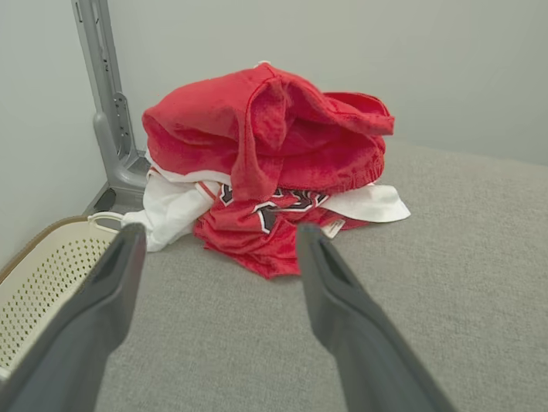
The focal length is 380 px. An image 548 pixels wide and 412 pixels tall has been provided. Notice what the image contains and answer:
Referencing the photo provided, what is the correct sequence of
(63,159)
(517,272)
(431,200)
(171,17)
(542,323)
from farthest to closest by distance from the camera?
(171,17) → (63,159) → (431,200) → (517,272) → (542,323)

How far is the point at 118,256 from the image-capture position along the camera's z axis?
8.6 cm

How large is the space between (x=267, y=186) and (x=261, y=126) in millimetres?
49

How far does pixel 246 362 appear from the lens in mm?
271

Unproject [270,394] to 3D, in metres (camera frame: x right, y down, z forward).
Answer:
(-0.002, 0.129, 0.257)

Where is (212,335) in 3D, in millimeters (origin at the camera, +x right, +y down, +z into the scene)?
(-46, 100, 285)

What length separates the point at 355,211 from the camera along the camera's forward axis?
0.362 metres

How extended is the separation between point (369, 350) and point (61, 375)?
0.056 metres

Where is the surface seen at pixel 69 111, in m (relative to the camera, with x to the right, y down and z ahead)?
(-0.397, -0.188, 0.688)

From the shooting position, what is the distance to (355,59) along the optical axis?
2.482 feet

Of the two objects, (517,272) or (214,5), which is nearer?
(517,272)

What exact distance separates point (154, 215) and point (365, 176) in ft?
0.643

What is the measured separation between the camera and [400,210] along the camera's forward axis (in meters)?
0.393

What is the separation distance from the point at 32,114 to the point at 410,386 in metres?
0.694

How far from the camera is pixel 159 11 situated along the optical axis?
0.762 metres

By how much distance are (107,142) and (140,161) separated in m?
0.200

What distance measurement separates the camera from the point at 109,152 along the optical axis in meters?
0.835

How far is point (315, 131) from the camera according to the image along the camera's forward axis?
1.083 ft

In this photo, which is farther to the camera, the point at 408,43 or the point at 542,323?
the point at 408,43

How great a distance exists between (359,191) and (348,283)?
28.4 cm

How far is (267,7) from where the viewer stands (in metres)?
0.725

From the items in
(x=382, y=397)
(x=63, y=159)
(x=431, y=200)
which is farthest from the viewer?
(x=63, y=159)

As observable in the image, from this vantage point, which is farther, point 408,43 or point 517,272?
point 408,43
